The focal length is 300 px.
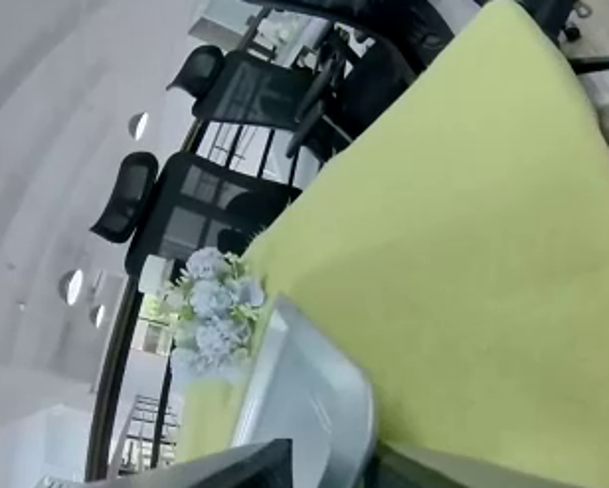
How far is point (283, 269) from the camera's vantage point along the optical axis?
316mm

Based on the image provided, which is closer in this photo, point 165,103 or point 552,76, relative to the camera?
point 552,76

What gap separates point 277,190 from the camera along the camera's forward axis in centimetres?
115.2

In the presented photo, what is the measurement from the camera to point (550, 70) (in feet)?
0.351

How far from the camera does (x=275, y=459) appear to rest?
83mm

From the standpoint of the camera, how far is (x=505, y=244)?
104 mm

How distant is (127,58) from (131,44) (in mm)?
233

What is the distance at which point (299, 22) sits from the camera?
152.4 centimetres

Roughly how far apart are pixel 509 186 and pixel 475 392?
85 millimetres

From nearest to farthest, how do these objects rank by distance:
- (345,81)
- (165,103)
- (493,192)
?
1. (493,192)
2. (345,81)
3. (165,103)

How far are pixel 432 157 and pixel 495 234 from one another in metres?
0.072

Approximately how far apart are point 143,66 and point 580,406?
6.276m

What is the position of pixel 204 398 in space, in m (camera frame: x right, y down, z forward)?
(-0.176, 0.259, 0.458)

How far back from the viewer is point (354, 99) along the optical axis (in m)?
1.159

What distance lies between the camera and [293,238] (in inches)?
12.70

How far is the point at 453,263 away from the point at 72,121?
5.644 metres

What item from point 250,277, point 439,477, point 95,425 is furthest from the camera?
point 95,425

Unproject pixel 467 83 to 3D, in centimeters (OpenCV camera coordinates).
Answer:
(9.4, -9.8, 15.8)

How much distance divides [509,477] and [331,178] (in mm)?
267

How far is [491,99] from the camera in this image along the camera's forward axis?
136mm

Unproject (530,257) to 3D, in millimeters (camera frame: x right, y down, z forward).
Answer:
(81, 2, 92)

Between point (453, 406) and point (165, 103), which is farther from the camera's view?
point (165, 103)

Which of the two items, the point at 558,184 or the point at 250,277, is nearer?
the point at 558,184
